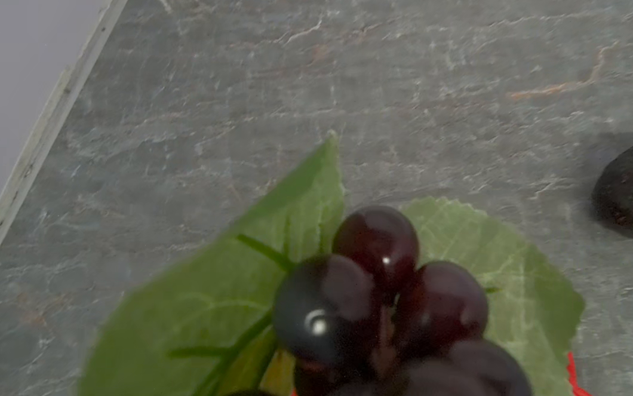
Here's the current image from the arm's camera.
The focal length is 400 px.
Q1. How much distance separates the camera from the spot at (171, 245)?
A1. Looks like 34.4 cm.

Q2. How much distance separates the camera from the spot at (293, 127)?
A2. Looks like 37.3 cm.

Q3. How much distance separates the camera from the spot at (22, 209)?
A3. Looks like 38.9 cm.

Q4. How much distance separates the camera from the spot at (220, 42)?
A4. Looks like 43.9 cm.

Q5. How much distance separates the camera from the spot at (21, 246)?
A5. Looks like 37.2 cm.

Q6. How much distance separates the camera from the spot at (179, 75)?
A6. Looks like 42.7 cm.

